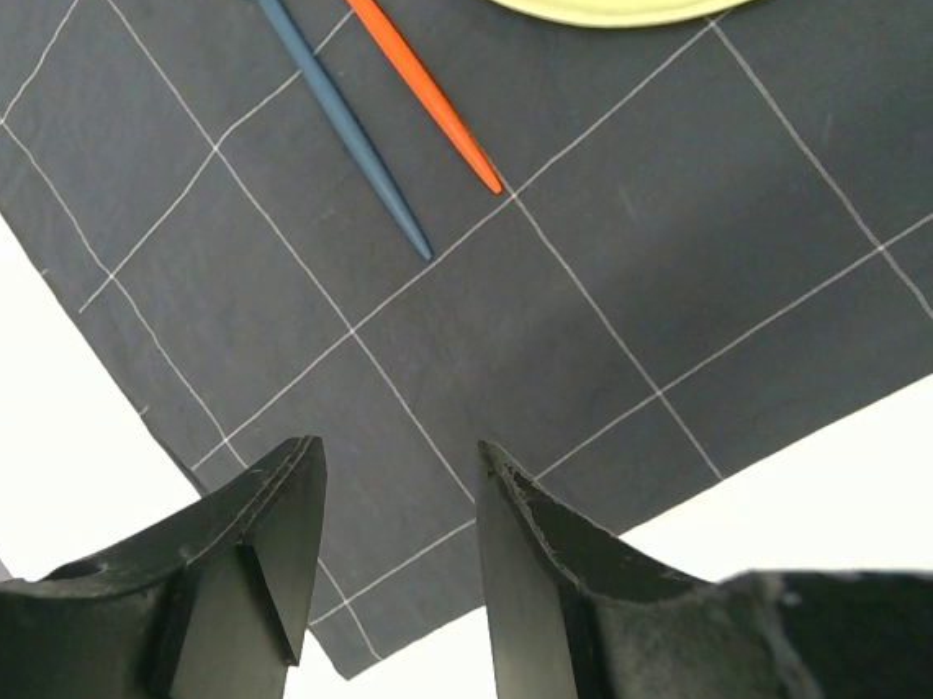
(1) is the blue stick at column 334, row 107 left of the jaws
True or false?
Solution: True.
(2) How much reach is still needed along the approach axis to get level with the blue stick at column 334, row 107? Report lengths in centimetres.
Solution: 16.6
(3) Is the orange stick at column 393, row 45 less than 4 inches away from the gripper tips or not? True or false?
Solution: False.
